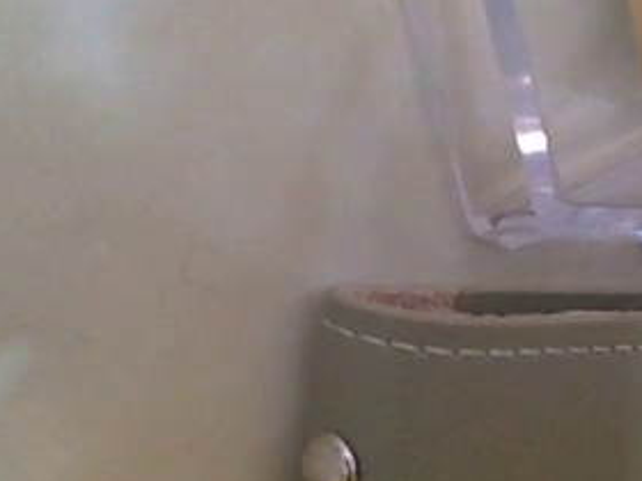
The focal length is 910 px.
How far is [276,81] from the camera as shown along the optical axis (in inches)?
3.20

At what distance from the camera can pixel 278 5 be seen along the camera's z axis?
0.08 m

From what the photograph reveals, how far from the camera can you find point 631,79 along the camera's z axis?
98mm

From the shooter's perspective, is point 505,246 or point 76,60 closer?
point 76,60

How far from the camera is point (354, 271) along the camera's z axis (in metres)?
0.09

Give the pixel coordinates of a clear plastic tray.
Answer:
(510, 65)

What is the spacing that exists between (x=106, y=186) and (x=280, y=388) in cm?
2.6

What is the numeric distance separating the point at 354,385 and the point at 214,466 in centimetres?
1.7

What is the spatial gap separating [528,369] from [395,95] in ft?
0.10

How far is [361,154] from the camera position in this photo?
0.09m

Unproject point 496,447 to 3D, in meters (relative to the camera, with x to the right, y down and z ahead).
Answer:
(0.016, 0.019, 0.082)

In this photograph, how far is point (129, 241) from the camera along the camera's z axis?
79mm

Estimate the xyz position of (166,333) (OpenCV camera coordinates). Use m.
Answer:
(-0.014, 0.008, 0.082)

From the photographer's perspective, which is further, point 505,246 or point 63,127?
point 505,246

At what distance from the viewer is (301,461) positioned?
91 millimetres

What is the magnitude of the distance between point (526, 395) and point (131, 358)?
36 mm

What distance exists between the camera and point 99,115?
0.07 metres
